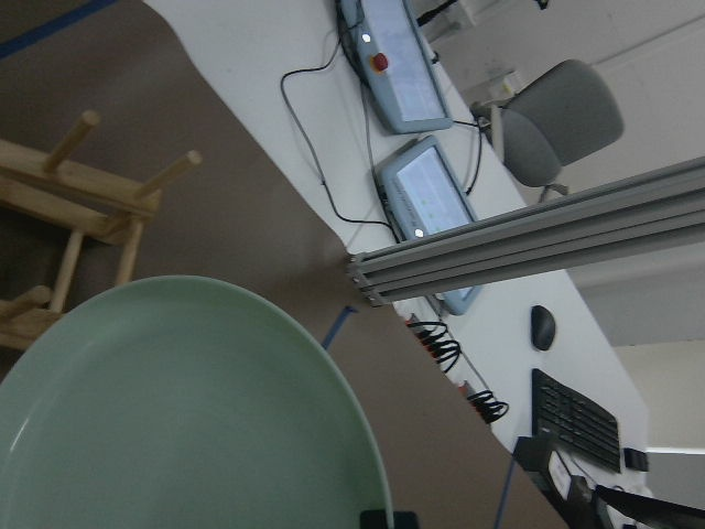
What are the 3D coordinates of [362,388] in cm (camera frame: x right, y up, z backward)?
(1.2, -14.4, -60.5)

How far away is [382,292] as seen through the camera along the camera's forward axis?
0.658 metres

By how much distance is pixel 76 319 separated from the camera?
0.216 m

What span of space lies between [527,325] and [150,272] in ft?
2.701

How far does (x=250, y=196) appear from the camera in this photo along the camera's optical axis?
21.96 inches

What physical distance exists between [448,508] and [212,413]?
21.09 inches

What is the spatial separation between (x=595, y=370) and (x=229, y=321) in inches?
47.87

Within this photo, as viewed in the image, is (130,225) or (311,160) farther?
(311,160)

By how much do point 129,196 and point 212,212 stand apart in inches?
5.92

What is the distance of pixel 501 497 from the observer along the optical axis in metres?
0.748

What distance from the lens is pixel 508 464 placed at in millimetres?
786

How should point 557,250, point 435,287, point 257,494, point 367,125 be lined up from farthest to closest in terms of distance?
1. point 367,125
2. point 435,287
3. point 557,250
4. point 257,494

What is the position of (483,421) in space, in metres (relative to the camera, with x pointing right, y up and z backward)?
(0.196, -0.232, -0.767)

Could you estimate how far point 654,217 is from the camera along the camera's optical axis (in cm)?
41.9

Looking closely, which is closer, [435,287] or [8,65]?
[8,65]

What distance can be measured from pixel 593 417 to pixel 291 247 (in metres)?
0.893

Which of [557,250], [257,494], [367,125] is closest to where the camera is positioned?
[257,494]

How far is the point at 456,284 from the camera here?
0.588 m

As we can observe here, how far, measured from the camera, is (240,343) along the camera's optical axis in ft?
0.727

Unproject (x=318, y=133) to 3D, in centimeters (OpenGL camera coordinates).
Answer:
(-5.1, 20.0, -77.1)

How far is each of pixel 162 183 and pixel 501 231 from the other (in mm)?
318

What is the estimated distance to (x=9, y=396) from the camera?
20.9cm
